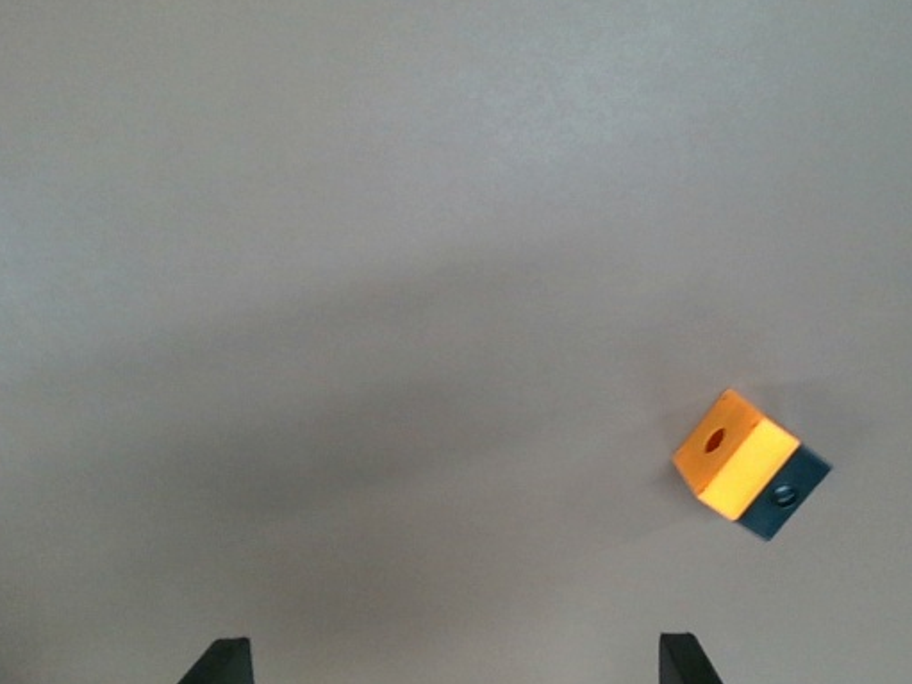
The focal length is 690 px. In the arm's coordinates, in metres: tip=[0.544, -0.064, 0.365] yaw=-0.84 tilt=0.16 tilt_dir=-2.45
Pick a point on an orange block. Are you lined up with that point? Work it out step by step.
Orange block: at (748, 465)
Going straight down, the gripper lands at: (485, 337)
Error right in the image ≈ 0.181 m
Error up in the image ≈ -0.077 m
Image right, in the arm's axes = (cos(yaw), sin(yaw)) = (cos(-0.84), sin(-0.84)) = (0.667, -0.745)
Image up, in the arm's axes = (-sin(yaw), cos(yaw)) = (0.745, 0.667)
Move = error right × image right + error up × image up = 0.181 × (0.667, -0.745) + (-0.077) × (0.745, 0.667) = (0.063, -0.186) m
Goal = tip + move = (0.544, -0.064) + (0.063, -0.186) = (0.607, -0.250) m
Length of the move = √(0.063² + (-0.186)²) = 0.196 m
Lined up (within 0.02 m)? 0.196 ≥ 0.02, so no
